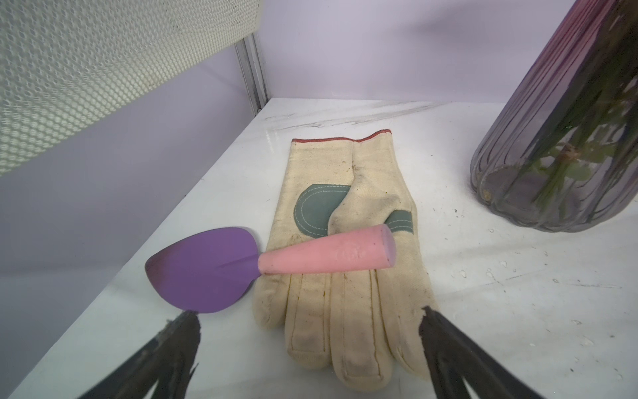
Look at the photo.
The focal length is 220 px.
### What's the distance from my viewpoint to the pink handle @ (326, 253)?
Close to 6.0 in.

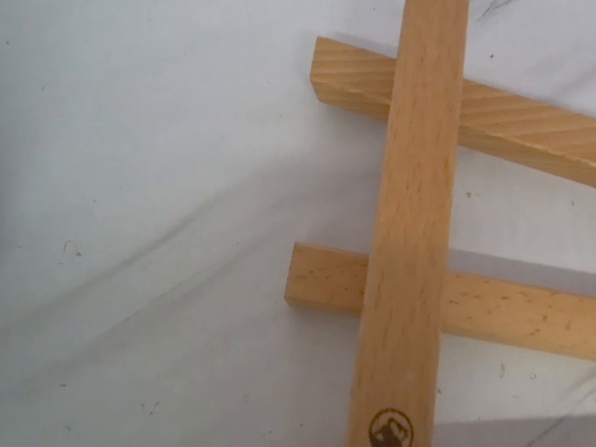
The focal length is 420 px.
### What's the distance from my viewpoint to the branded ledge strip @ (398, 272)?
Close to 4.2 in.

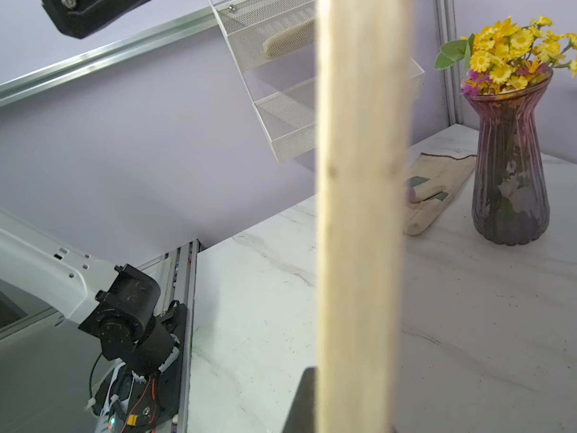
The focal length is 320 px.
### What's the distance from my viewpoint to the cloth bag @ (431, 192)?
Close to 22.1 in.

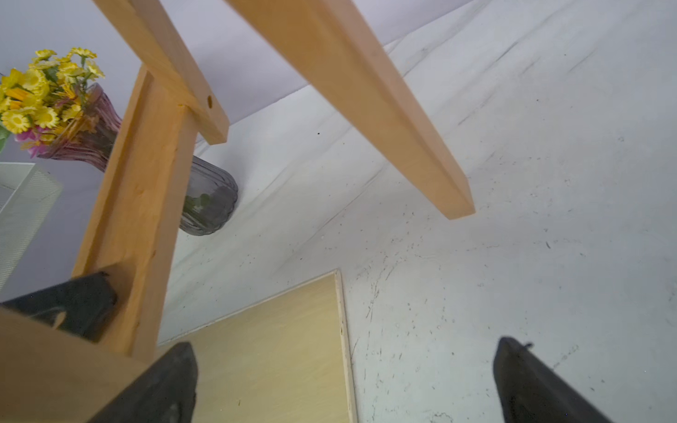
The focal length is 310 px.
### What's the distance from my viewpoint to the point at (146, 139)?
Close to 6.6 in.

